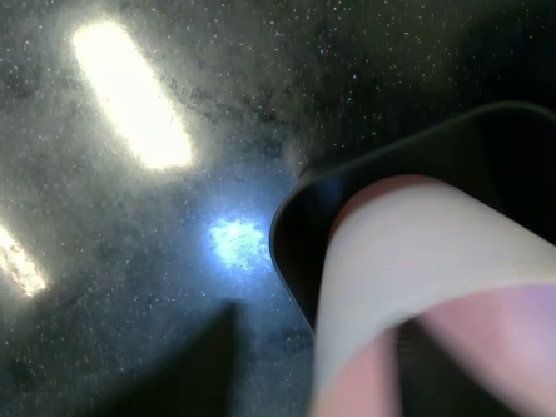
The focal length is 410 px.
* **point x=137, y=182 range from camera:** 16.4cm.
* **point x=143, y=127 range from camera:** 15.6cm.
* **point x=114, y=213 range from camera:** 16.9cm.
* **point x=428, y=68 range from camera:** 14.4cm.
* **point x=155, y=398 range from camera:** 6.4cm.
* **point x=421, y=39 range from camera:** 14.0cm.
